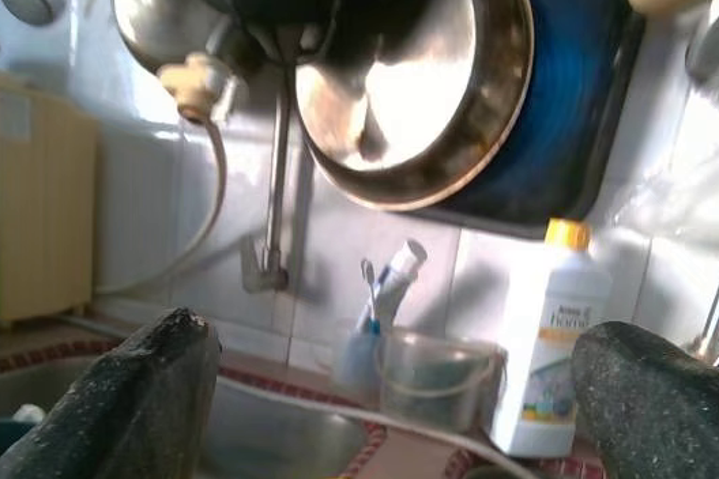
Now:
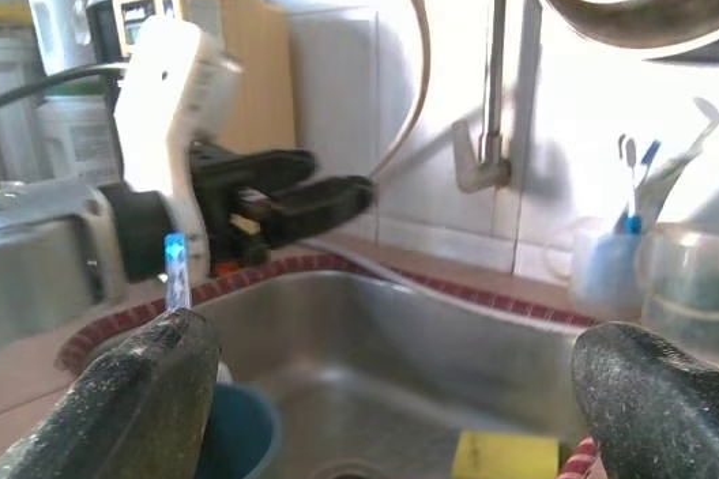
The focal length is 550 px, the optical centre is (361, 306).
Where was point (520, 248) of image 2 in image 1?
[293, 342]
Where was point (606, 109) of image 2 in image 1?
[358, 240]
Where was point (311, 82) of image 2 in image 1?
[113, 183]
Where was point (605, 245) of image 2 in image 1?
[356, 342]
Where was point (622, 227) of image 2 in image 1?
[368, 329]
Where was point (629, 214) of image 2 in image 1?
[371, 319]
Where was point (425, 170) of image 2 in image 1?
[216, 272]
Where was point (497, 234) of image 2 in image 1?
[275, 330]
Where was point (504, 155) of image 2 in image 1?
[283, 266]
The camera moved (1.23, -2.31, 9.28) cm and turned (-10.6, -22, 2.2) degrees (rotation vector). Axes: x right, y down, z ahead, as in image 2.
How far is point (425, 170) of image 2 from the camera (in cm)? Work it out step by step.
In image 1: (216, 272)
Lens distortion: small
With the camera's turn undone = (216, 272) rotated by (10.6, 22, -2.2) degrees = (427, 170)
Parallax in x = 427 − 425 = 2 px, too small to triangulate
Depth ≈ 63.1 cm
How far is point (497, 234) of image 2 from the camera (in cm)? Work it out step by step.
In image 1: (275, 330)
Lens distortion: small
With the camera's turn undone = (275, 330) rotated by (10.6, 22, -2.2) degrees = (489, 225)
Parallax in y = 225 − 234 = -9 px, too small to triangulate
Depth ≈ 59.9 cm
